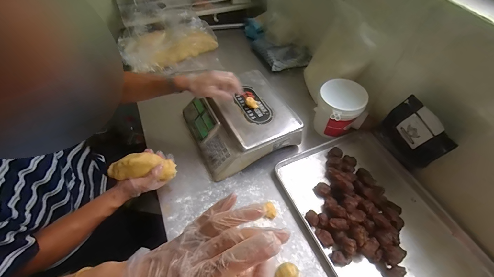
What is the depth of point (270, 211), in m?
0.76
